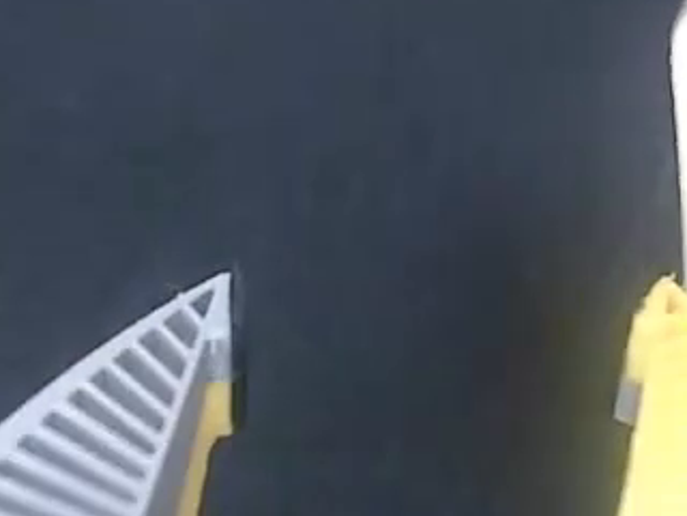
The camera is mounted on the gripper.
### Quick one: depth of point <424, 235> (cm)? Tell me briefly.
Roughly 21.5 centimetres.

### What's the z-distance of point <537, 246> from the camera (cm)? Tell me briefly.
Looks like 21.6 centimetres.

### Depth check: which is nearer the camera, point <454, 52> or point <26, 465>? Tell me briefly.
Going with point <26, 465>.

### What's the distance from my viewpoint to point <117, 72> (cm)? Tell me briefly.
Approximately 21.4 centimetres.

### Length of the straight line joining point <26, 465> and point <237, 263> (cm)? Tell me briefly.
It's about 12.0 centimetres.

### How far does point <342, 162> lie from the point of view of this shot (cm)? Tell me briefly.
Approximately 21.5 centimetres.

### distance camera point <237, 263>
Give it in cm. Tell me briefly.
Depth: 21.4 centimetres.

